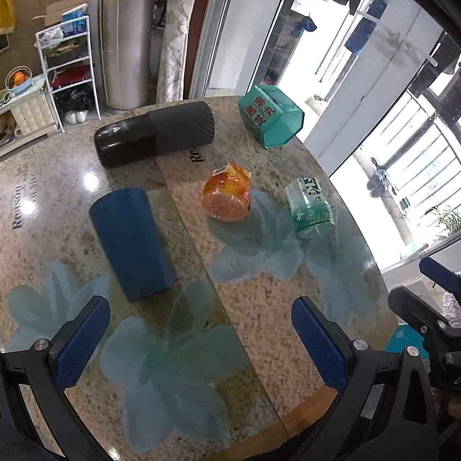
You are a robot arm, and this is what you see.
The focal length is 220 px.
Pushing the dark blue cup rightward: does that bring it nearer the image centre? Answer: yes
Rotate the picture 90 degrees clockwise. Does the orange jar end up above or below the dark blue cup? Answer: below
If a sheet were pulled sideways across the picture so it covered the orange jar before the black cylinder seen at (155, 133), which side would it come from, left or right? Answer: right
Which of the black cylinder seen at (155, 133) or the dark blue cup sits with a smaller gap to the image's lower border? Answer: the dark blue cup
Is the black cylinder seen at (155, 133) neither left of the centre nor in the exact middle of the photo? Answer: no
